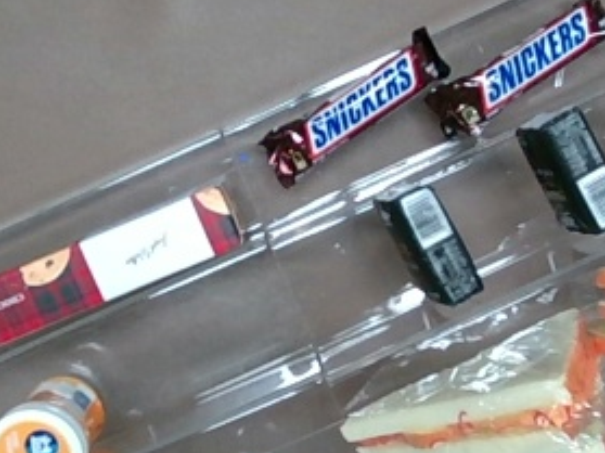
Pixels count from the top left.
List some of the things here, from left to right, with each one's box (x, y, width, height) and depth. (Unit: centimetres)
chocolate bar: [260, 28, 191, 161], 57.5 cm
chocolate bar: [375, 186, 109, 120], 48.5 cm

